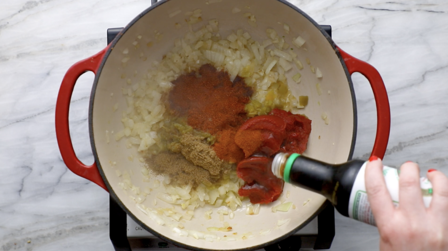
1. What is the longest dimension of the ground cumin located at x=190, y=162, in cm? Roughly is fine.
10 centimetres.
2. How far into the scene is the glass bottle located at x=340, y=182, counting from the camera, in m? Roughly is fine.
0.36 metres.
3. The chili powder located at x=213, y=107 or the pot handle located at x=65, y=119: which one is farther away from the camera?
The chili powder.
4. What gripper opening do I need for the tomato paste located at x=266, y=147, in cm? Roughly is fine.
8 centimetres.
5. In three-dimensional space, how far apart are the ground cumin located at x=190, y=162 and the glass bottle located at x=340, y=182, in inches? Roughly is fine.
8 inches.
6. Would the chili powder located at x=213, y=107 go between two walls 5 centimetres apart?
No.
